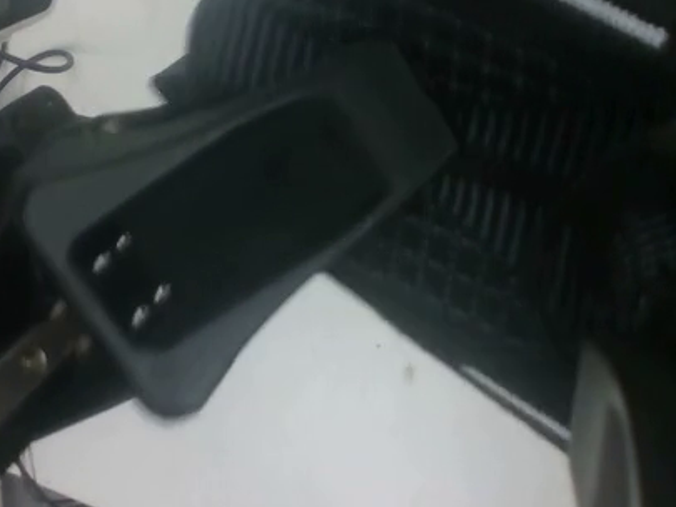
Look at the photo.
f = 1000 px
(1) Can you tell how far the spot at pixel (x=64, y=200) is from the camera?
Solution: 17.1 centimetres
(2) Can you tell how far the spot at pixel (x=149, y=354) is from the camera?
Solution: 18.2 centimetres
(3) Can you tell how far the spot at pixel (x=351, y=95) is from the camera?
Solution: 16.1 centimetres
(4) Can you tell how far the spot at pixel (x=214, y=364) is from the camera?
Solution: 18.9 centimetres
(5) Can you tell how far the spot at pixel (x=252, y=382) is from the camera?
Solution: 56.3 centimetres
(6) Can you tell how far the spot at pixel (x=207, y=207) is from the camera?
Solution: 17.1 centimetres
